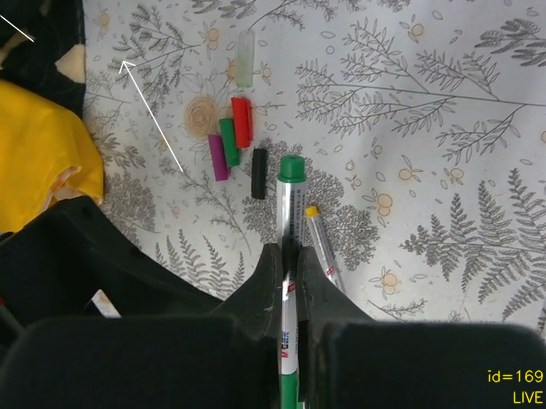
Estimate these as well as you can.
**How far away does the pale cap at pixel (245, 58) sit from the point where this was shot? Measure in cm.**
30.6cm or so.

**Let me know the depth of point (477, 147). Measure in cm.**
Approximately 23.2cm.

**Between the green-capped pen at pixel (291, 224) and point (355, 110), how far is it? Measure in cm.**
Close to 16.8cm.

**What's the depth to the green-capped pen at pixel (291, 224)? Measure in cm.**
12.8cm.

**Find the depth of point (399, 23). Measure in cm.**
Around 24.5cm.

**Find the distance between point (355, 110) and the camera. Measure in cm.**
I'd say 26.8cm.

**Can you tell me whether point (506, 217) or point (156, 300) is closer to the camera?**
Point (156, 300) is in front.

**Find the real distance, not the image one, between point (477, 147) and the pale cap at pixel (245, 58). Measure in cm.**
Approximately 19.2cm.

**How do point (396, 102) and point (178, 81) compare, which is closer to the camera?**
The closer one is point (396, 102).

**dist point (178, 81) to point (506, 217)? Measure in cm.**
My estimate is 29.0cm.

